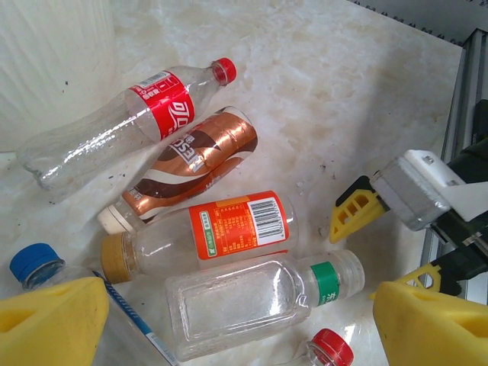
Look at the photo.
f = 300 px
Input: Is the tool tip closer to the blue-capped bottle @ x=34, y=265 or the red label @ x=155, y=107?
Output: blue-capped bottle
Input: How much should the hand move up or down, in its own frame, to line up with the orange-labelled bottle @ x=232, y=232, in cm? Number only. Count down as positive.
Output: 6.5
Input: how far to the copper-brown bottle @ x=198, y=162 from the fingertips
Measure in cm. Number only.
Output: 18.7
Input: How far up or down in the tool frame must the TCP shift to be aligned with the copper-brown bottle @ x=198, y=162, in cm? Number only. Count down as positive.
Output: 2.7
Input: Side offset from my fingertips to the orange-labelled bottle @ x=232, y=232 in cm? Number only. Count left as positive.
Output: 0.6
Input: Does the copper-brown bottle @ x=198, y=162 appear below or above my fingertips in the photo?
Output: above
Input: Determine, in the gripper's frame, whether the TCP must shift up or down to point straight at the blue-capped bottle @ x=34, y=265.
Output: down
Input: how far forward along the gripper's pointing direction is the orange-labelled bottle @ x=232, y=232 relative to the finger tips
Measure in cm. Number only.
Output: 12.7
